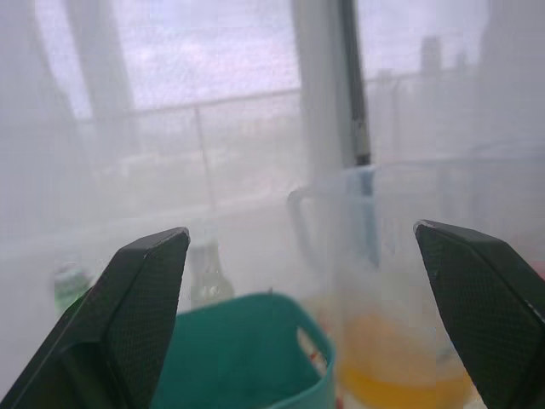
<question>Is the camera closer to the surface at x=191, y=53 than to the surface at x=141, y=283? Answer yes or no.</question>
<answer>No.</answer>
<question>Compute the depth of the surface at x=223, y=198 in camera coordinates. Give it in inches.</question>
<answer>Approximately 24.9in.</answer>
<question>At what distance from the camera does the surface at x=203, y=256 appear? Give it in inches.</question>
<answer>Approximately 20.2in.</answer>
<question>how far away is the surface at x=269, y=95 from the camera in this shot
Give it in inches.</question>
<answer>Approximately 24.3in.</answer>
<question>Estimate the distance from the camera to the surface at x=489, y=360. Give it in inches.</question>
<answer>Approximately 2.7in.</answer>
